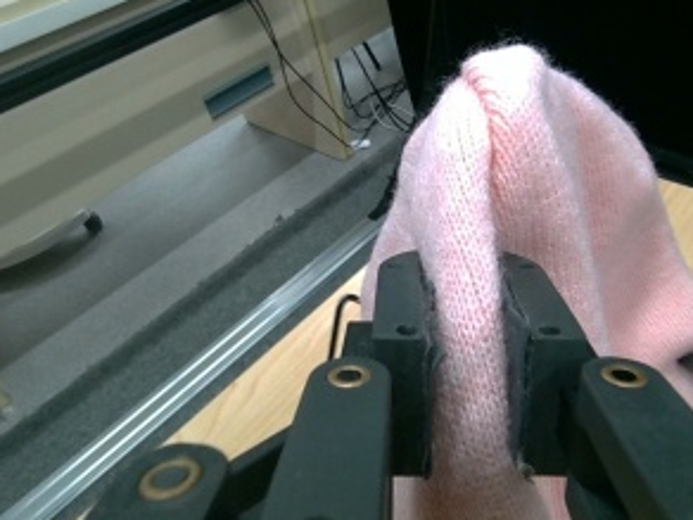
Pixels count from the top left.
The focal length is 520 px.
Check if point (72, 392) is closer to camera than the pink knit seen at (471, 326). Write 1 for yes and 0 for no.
0
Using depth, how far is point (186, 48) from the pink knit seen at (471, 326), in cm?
134.8 centimeters
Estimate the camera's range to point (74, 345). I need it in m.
1.394 meters
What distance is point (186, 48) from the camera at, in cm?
127.0 centimeters
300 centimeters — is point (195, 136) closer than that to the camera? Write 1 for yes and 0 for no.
1
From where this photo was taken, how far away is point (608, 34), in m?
1.156 meters
